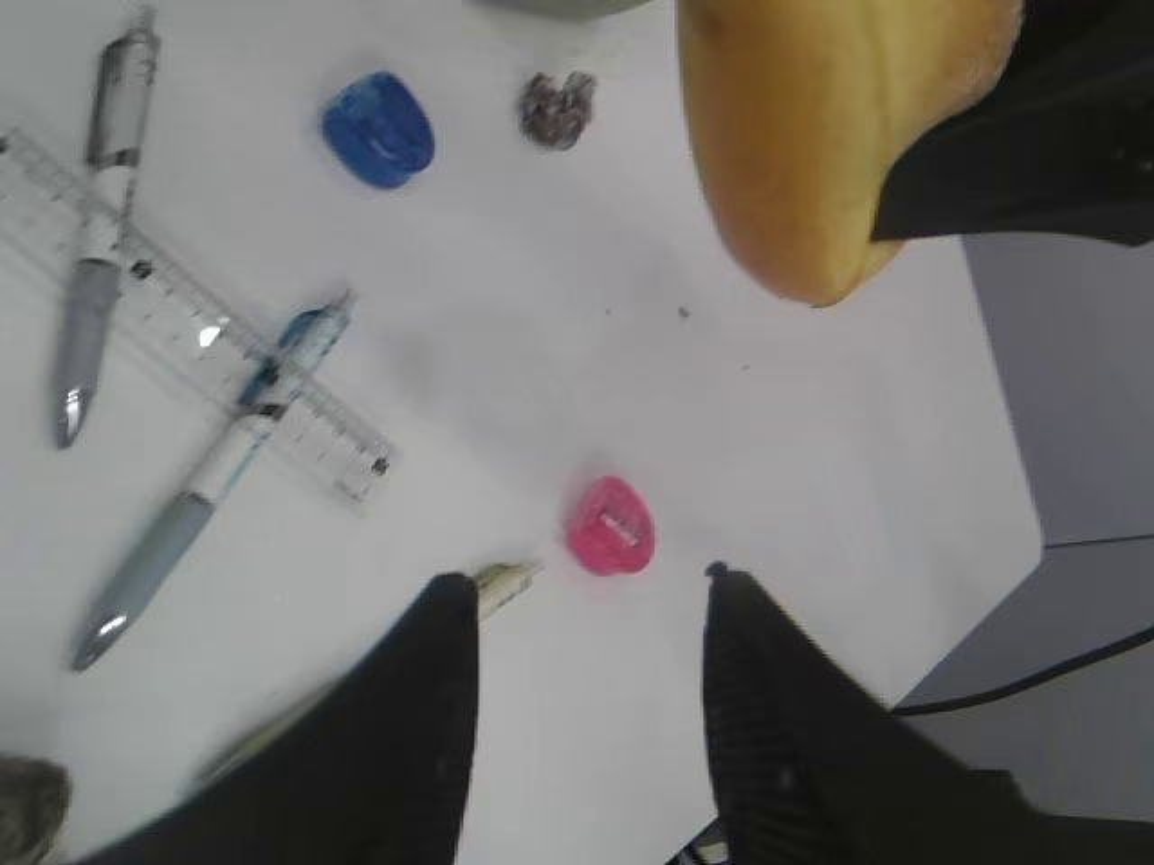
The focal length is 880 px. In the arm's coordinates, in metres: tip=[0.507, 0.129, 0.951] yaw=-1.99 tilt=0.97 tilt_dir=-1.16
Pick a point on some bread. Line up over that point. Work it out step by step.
Bread: at (812, 94)
Going straight down, the gripper lands at: (115, 648)
Error right in the picture ≈ 0.042 m
Error up in the picture ≈ 0.100 m
Picture right, in the arm's axes = (cos(yaw), sin(yaw)) = (cos(-1.99), sin(-1.99)) = (-0.407, -0.913)
Picture up, in the arm's axes = (-sin(yaw), cos(yaw)) = (0.913, -0.407)
Move = error right · picture right + error up · picture up = 0.042 · (-0.407, -0.913) + 0.100 · (0.913, -0.407) = (0.074, -0.079) m
Goal = tip + move = (0.507, 0.129) + (0.074, -0.079) = (0.581, 0.050) m
Distance to move = √(0.074² + (-0.079)²) = 0.108 m
Lined up already (within 0.02 m)? 0.108 ≥ 0.02, so no
